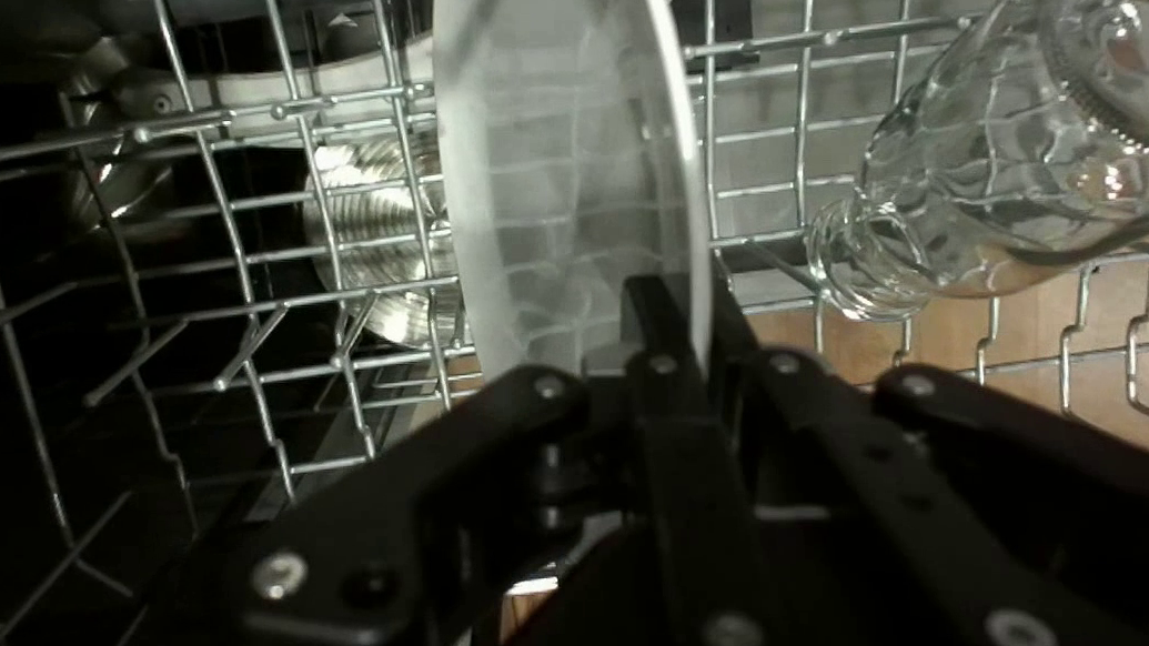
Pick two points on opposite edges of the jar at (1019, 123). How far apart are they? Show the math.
Physical size ≈ 7.7 cm
Opposite edges: (976, 25), (1081, 262)
Apparent size = √((1081 − 976)² + (262 − 25)²) = 259 px
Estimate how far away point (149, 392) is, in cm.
35.2
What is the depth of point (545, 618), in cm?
8.2
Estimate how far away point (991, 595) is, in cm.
7.3
